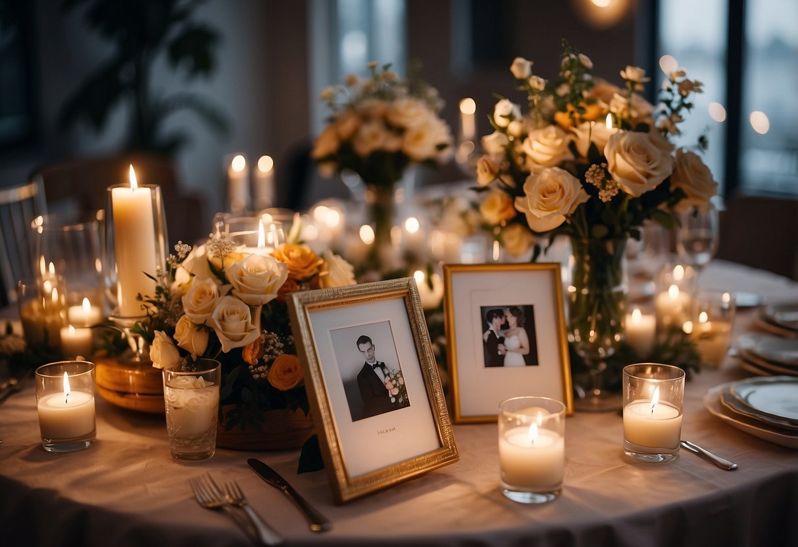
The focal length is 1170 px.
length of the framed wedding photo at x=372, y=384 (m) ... 0.20
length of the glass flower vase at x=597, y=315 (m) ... 0.21
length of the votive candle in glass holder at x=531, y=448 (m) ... 0.10
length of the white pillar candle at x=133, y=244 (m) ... 0.17
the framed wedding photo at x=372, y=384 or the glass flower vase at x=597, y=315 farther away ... glass flower vase
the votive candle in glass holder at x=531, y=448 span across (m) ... 0.06
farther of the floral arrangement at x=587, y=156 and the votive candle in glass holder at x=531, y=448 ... floral arrangement
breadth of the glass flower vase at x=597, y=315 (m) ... 0.07
